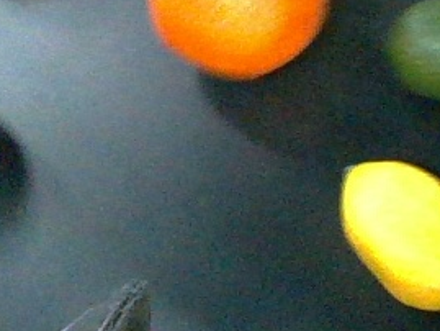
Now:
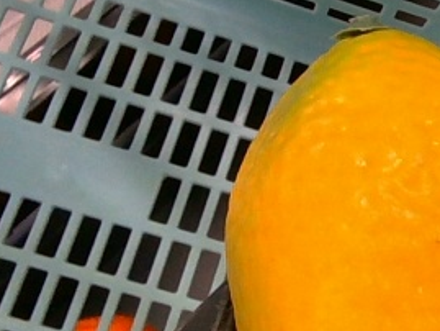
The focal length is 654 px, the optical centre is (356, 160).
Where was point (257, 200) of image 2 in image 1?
moved
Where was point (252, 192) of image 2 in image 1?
moved
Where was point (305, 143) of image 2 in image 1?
moved
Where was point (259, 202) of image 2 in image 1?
moved
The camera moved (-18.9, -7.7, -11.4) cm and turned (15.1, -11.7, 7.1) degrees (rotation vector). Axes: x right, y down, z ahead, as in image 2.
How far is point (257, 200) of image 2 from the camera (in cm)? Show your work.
Match in image 1: it moved, so can't triangulate
Depth by eye ≈ 7.8 cm
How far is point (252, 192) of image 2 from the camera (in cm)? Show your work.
Match in image 1: it moved, so can't triangulate
Depth by eye ≈ 7.9 cm
